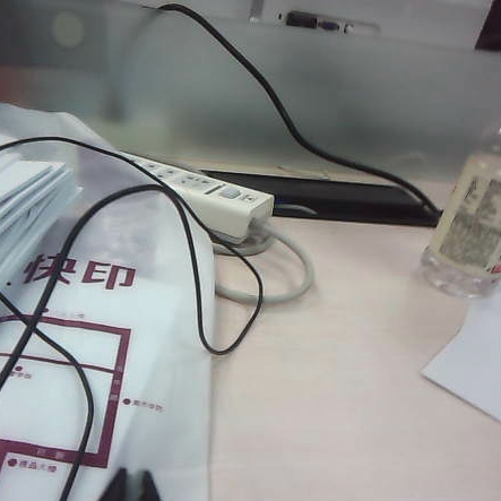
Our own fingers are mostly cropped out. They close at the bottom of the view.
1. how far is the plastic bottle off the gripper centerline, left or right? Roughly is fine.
right by 10 in
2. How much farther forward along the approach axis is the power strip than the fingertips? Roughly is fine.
14 in
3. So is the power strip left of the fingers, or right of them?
right
